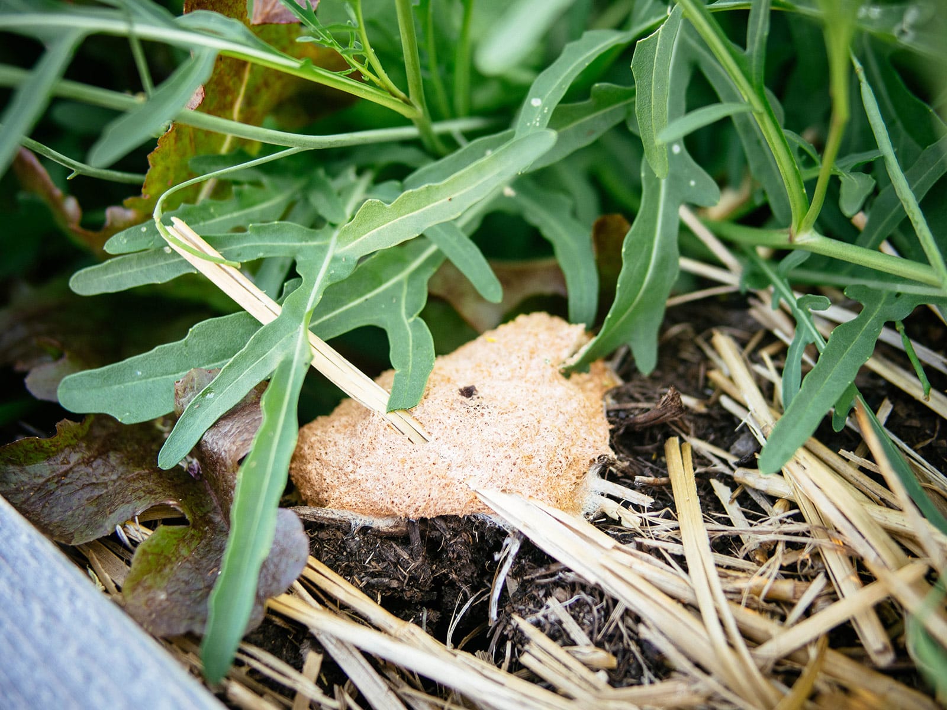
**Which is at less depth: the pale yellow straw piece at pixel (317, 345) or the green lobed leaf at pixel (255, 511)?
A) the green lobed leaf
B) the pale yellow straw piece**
A

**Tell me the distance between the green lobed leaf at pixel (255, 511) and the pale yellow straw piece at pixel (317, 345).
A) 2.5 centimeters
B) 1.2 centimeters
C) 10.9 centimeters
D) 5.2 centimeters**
D

